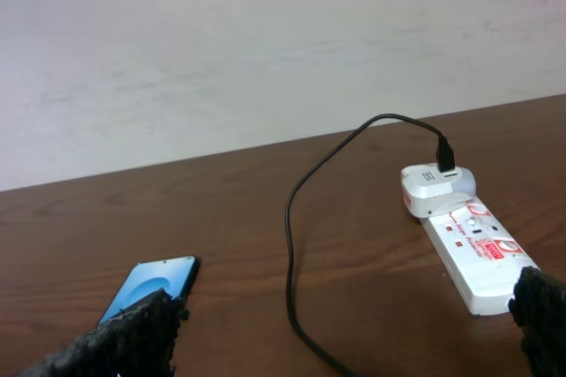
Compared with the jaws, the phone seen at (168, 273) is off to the left.
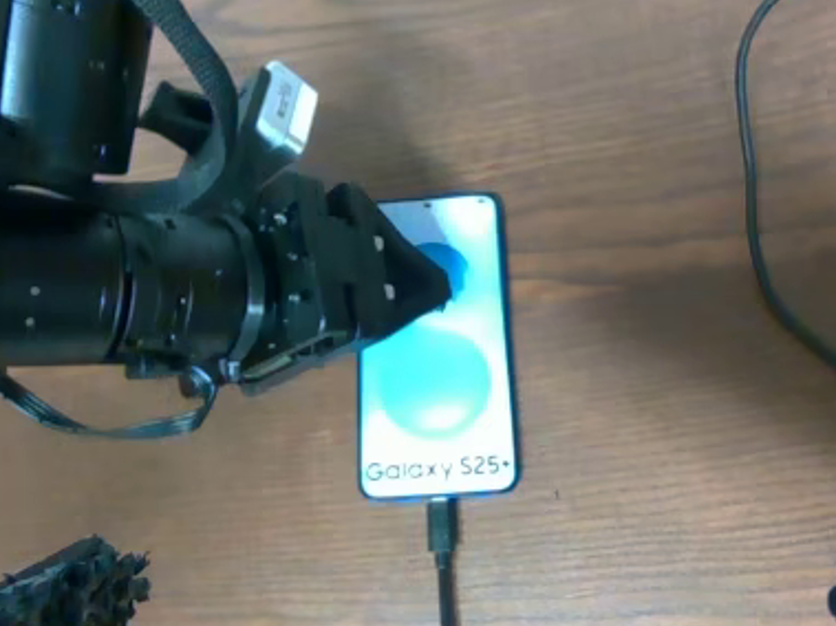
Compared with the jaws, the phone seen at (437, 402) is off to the left.
